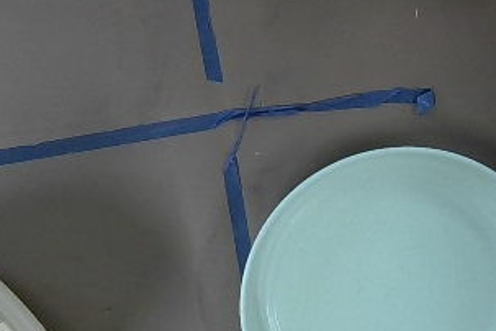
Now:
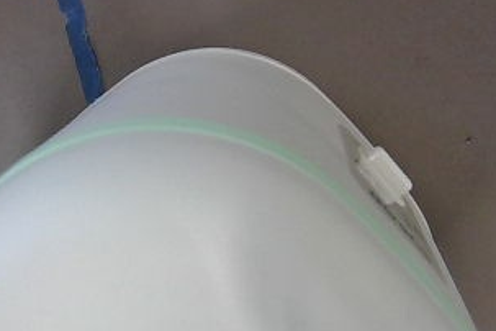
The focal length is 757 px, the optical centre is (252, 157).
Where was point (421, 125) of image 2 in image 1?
[78, 298]
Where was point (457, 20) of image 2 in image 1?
[97, 233]
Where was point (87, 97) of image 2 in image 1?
out of view
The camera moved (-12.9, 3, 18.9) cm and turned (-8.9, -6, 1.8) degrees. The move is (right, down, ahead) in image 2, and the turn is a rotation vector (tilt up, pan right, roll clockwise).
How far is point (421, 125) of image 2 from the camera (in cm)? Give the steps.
Same point in image 1: (78, 298)
Lens distortion: small
Corrected for the turn = (78, 298) rotated by (8.9, 6, -1.8) degrees = (165, 181)
Disparity in x = 165 - 421 = -256 px
Pixels from centre = 165 - 252 = -87 px
Depth = (focal length · move right - pixels from centre · move ahead) / disparity = (757 · (-12.9) - (-87) · 18.9) / (-256) = (-9765.3 - (-1644.3)) / (-256) = -8121 / (-256) = 31.7 cm
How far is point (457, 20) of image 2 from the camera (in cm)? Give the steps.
Same point in image 1: (97, 233)
Lens distortion: small
Corrected for the turn = (97, 233) rotated by (8.9, 6, -1.8) degrees = (179, 118)
Disparity in x = 179 - 457 = -278 px
Pixels from centre = 179 - 252 = -73 px
Depth = (focal length · move right - pixels from centre · move ahead) / disparity = (757 · (-12.9) - (-73) · 18.9) / (-278) = (-9765.3 - (-1379.7)) / (-278) = -8385.6 / (-278) = 30.2 cm
